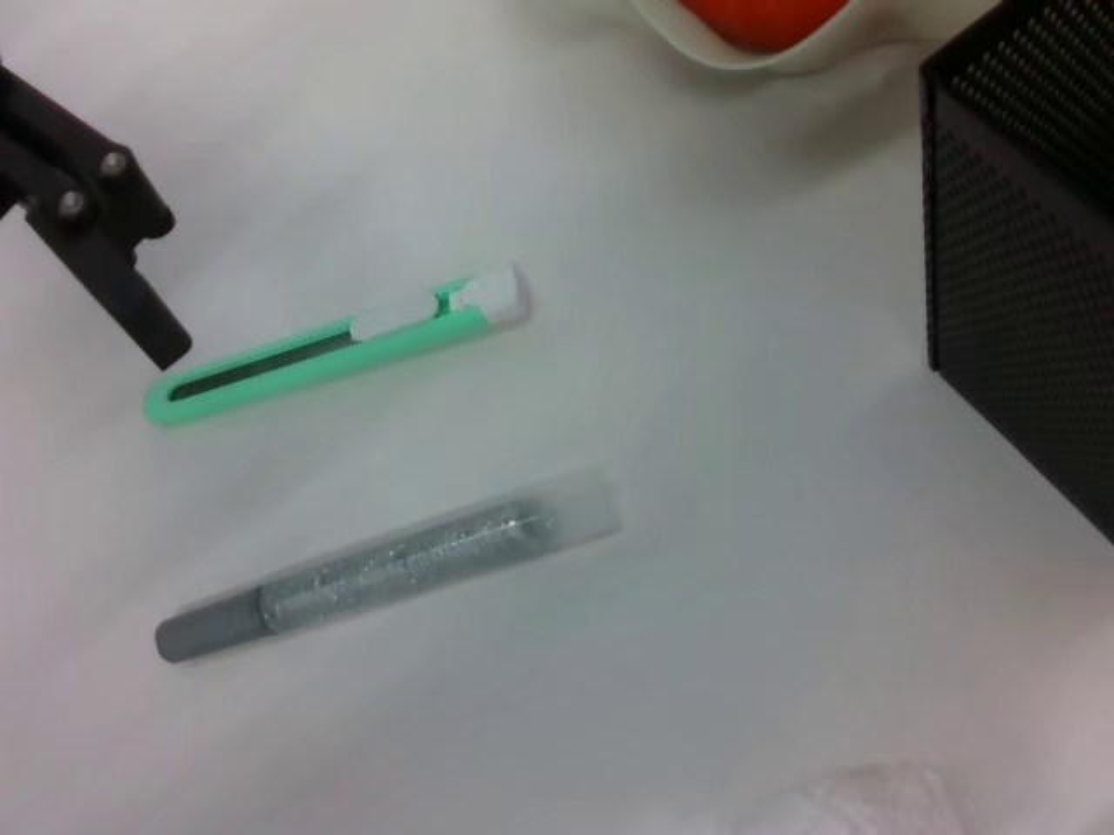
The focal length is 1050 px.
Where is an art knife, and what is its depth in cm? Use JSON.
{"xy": [331, 355], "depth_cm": 31.9}
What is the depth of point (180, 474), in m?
0.326
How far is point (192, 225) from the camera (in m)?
0.369
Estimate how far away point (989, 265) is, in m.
0.200
